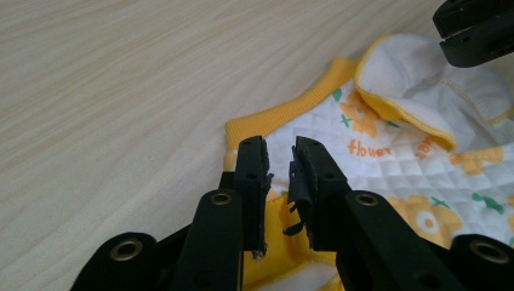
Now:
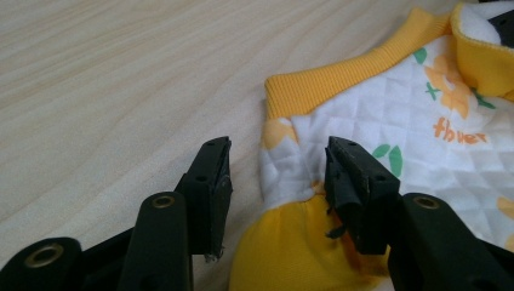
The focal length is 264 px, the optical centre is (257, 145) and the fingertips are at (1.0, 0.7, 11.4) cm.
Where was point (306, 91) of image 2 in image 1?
[254, 128]
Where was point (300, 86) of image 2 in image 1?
[250, 125]
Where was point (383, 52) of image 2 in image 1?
[312, 94]
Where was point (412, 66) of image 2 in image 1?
[331, 103]
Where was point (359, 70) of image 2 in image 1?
[293, 110]
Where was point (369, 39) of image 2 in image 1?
[308, 81]
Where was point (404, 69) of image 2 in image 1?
[325, 106]
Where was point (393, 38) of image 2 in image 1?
[319, 82]
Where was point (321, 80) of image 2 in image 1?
[266, 119]
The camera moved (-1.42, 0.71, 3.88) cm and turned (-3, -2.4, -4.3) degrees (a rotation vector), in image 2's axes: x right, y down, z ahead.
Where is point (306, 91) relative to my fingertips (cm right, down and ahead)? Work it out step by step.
Match in image 1: (254, 128)
Lens distortion: small
Without the rotation = (254, 128) rotated by (3, 2.4, 4.3) degrees = (267, 114)
Disparity in x = 267 - 306 = -39 px
Pixels from centre = 267 - 257 = 10 px
Depth = (focal length * move right - pixels from centre * move ahead) / disparity = (264 * (-1.42) - 10 * 3.88) / (-39) = (-374.88 - 38.8) / (-39) = -413.68 / (-39) = 10.6 cm
Right of the camera = (x - centre x) * depth / focal length = (306 - 257) * 10.6 / 264 = 2.0 cm
Down from the camera = (y - centre y) * depth / focal length = (91 - 145) * 10.6 / 264 = -2.2 cm
Offset = (right, down, depth) - fingertips = (2.0, -2.2, 10.6) - (1.0, 0.7, 11.4) = (1.0, -2.9, -0.8) cm
Between the fingers? no
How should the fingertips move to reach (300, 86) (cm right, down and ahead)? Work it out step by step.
Match in image 1: (250, 125)
Lens distortion: small
Without the rotation = (250, 125) rotated by (3, 2.4, 4.3) degrees = (263, 111)
Disparity in x = 263 - 300 = -37 px
Pixels from centre = 263 - 257 = 6 px
Depth = (focal length * move right - pixels from centre * move ahead) / disparity = (264 * (-1.42) - 6 * 3.88) / (-37) = (-374.88 - 23.28) / (-37) = -398.16 / (-37) = 10.8 cm
Right of the camera = (x - centre x) * depth / focal length = (300 - 257) * 10.8 / 264 = 1.8 cm
Down from the camera = (y - centre y) * depth / focal length = (86 - 145) * 10.8 / 264 = -2.4 cm
Offset = (right, down, depth) - fingertips = (1.8, -2.4, 10.8) - (1.0, 0.7, 11.4) = (0.8, -3.1, -0.6) cm
Between the fingers? no
